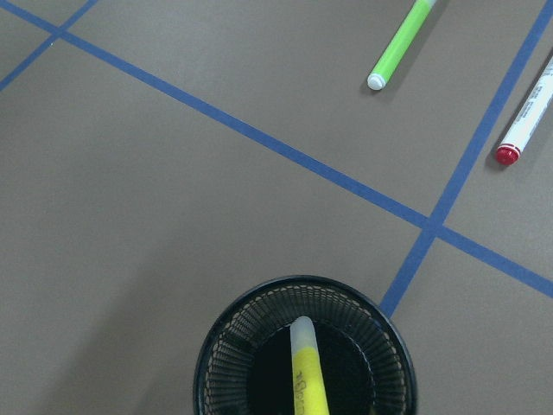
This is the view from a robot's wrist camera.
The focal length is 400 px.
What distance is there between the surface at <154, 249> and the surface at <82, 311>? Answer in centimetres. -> 6.5 cm
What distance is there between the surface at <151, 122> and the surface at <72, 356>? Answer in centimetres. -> 19.1 cm
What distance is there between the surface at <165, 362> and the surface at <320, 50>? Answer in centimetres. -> 28.1 cm
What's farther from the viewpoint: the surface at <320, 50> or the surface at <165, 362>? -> the surface at <320, 50>
